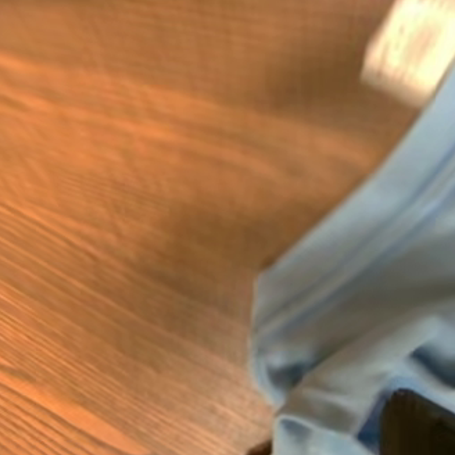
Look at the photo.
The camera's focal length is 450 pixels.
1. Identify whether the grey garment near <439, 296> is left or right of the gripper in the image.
Right
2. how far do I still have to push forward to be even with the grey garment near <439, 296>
5.1 centimeters
